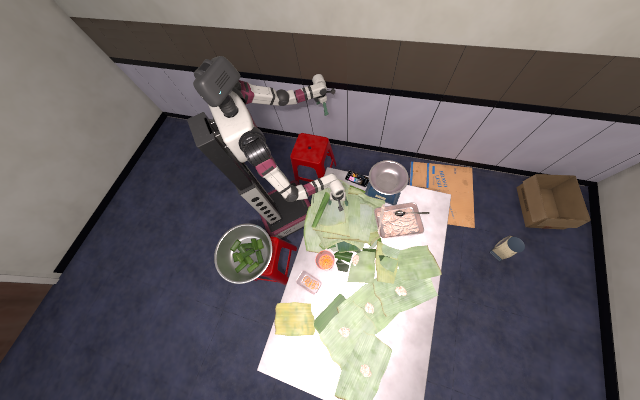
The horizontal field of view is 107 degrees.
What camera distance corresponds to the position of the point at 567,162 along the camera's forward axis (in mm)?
1885

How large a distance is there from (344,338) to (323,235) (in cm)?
54.0

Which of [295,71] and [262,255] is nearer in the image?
[262,255]

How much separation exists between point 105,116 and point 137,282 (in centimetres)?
162.9

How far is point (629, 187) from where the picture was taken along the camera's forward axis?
5.670 feet

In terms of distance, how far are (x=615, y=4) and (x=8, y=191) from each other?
3823mm

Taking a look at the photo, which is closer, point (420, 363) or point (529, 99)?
point (420, 363)

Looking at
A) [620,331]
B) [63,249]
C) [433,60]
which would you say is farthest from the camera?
[63,249]

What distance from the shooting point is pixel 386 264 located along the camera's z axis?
131.3 cm

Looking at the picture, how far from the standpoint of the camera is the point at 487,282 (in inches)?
73.47

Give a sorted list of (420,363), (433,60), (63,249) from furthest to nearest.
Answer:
(63,249) > (433,60) > (420,363)

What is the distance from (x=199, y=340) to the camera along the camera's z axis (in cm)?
193.5

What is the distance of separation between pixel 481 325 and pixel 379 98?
6.076ft

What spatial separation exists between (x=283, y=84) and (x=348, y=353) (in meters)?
1.92

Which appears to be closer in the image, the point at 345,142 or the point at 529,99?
the point at 529,99

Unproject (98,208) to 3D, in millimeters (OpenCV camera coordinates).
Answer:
(-2280, 87, 2459)

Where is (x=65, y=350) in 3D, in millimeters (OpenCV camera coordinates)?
(-2152, 1272, 2020)

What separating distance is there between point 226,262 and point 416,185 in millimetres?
1753

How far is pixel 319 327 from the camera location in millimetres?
1233

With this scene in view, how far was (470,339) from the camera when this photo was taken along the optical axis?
68.39 inches

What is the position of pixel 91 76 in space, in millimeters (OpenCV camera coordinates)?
(-2055, -1111, 2149)

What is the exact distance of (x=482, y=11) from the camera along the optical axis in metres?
1.17

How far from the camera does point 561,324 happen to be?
5.616 feet
